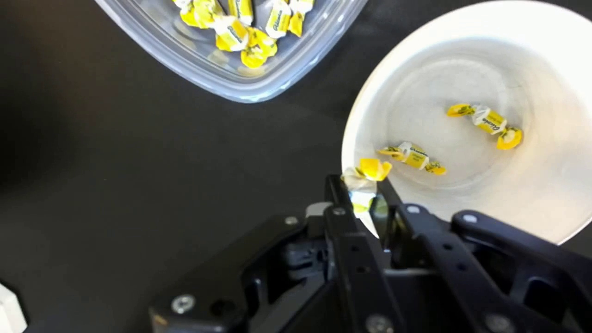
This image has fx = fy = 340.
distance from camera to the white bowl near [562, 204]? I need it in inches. 8.9 inches
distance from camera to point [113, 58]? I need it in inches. 10.9 inches
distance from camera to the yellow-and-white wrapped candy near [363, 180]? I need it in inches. 6.6 inches
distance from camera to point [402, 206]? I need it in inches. 5.2 inches
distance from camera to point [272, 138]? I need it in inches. 11.4 inches
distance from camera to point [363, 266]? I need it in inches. 3.5 inches
